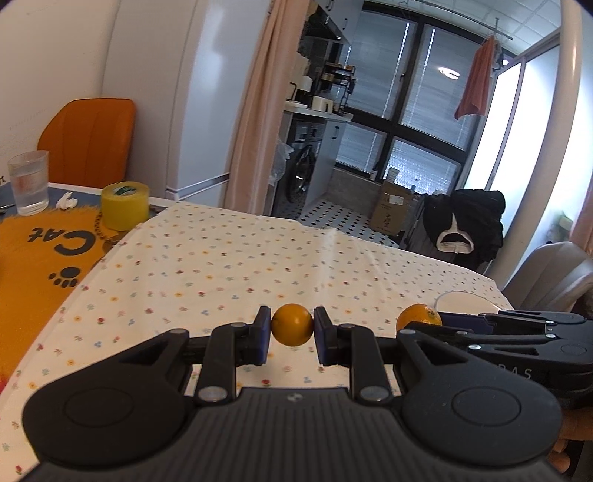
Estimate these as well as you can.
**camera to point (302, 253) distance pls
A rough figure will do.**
About 42 cm

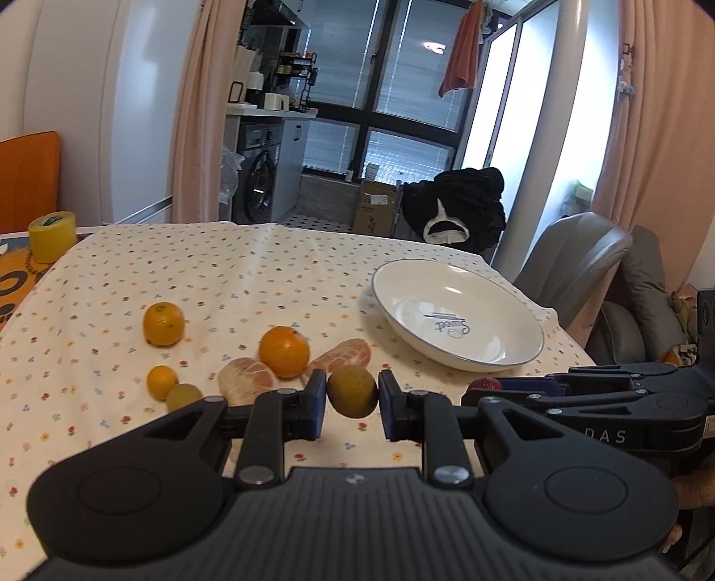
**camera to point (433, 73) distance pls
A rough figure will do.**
About 225 cm

